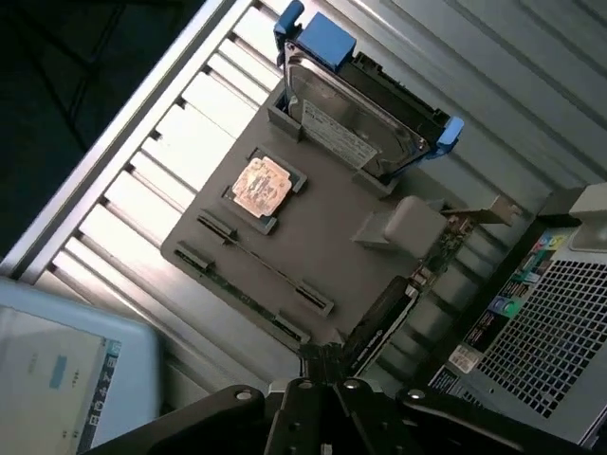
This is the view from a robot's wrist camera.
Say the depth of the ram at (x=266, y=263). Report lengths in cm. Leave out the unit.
35
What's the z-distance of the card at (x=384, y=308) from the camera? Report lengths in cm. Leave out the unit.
29
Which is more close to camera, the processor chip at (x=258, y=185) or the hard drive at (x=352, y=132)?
hard drive
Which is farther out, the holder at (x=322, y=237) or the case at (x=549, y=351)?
holder
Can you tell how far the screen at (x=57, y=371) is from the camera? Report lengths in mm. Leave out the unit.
316
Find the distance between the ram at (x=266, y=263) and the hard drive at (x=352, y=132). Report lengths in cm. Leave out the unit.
15
